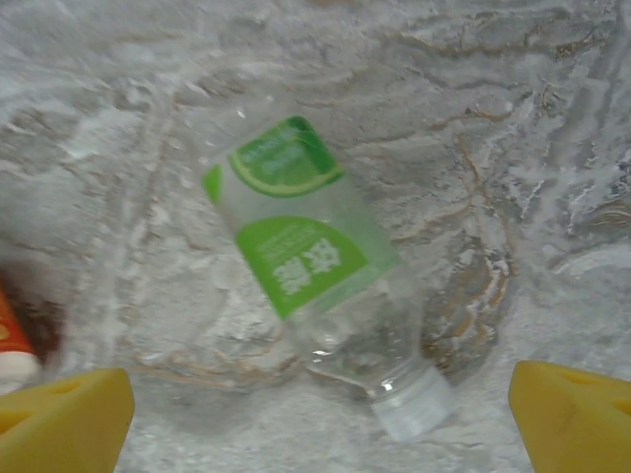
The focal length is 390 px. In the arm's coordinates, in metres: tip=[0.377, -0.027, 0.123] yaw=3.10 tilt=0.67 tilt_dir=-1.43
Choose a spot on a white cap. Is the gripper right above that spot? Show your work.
White cap: at (414, 404)
Going straight down, the gripper lands at: (341, 360)
Offset right in the image ~ 0.028 m
Offset up in the image ~ -0.018 m
Image right, in the arm's axes = (cos(yaw), sin(yaw)) = (cos(3.10), sin(3.10)) = (-0.999, 0.042)
Image up, in the arm's axes = (-sin(yaw), cos(yaw)) = (-0.042, -0.999)
Move = offset right * image right + offset up * image up = 0.028 * (-0.999, 0.042) + (-0.018) * (-0.042, -0.999) = (-0.027, 0.019) m
Target = tip + move = (0.377, -0.027) + (-0.027, 0.019) = (0.350, -0.008) m
Length of the move = sqrt((-0.027)**2 + 0.019**2) = 0.033 m
Lined up (within 0.02 m)? 0.033 >= 0.02, so no
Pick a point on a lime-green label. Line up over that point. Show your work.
Lime-green label: at (315, 266)
Going straight down, the gripper lands at: (341, 360)
Offset right in the image ~ -0.007 m
Offset up in the image ~ 0.036 m
Image right, in the arm's axes = (cos(yaw), sin(yaw)) = (cos(3.10), sin(3.10)) = (-0.999, 0.042)
Image up, in the arm's axes = (-sin(yaw), cos(yaw)) = (-0.042, -0.999)
Move = offset right * image right + offset up * image up = -0.007 * (-0.999, 0.042) + 0.036 * (-0.042, -0.999) = (0.005, -0.036) m
Target = tip + move = (0.377, -0.027) + (0.005, -0.036) = (0.382, -0.063) m
Length of the move = sqrt(0.005**2 + (-0.036)**2) = 0.036 m
Lined up to begin with (within 0.02 m)? 0.036 >= 0.02, so no
